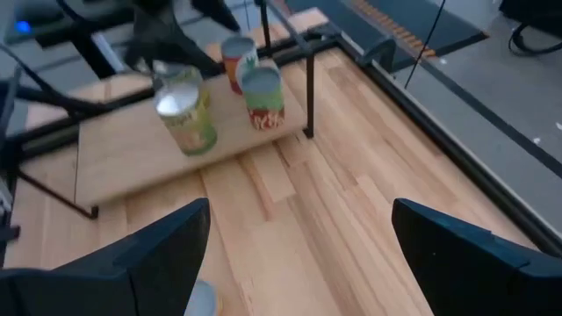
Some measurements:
the green-labelled can at pixel x=262, y=91 width across (mm) = 56
length estimate for the green-labelled can at pixel x=262, y=91 (mm) = 99
